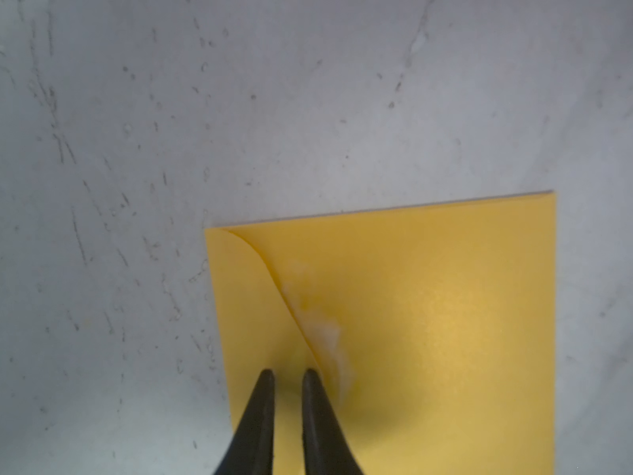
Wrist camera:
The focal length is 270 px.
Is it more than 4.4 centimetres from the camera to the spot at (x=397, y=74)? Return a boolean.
true

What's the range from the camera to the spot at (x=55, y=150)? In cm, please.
9.1 centimetres

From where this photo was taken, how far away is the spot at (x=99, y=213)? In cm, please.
9.4 centimetres

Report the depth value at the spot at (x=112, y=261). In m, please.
0.096 metres

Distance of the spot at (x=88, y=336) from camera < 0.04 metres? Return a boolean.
false

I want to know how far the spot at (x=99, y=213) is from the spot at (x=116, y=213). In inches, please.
0.3 inches

